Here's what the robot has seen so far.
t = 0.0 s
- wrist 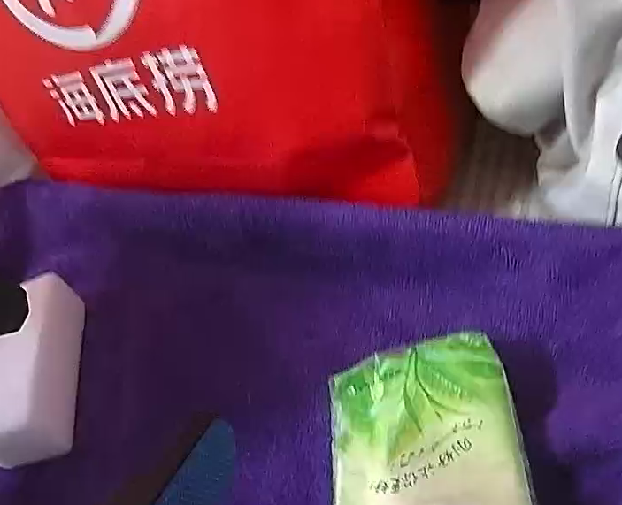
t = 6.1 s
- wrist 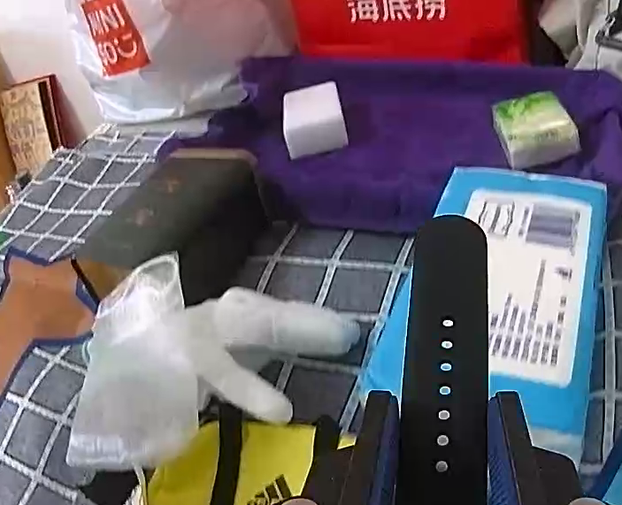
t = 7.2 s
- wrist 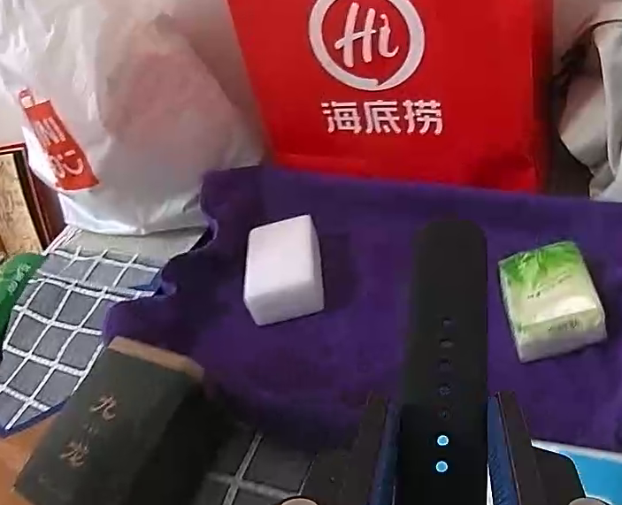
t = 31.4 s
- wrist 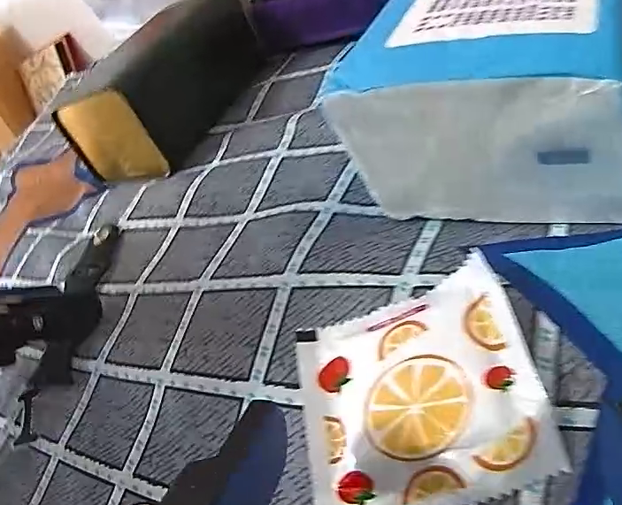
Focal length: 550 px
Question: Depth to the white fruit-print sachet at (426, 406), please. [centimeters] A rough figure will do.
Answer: 13 cm

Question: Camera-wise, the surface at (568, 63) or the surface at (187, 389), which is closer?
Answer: the surface at (568, 63)

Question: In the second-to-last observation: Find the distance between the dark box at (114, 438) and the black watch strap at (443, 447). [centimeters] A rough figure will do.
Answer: 21 cm

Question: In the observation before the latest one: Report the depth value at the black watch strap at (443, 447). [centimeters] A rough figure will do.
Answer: 11 cm

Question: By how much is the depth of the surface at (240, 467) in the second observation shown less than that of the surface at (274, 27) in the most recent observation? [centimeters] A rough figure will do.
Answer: 10 cm

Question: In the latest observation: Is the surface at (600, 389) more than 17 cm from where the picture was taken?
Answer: no

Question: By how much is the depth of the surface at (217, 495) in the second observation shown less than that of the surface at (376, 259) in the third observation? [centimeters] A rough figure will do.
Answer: 18 cm

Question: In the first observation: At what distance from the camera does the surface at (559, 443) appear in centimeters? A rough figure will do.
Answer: 14 cm

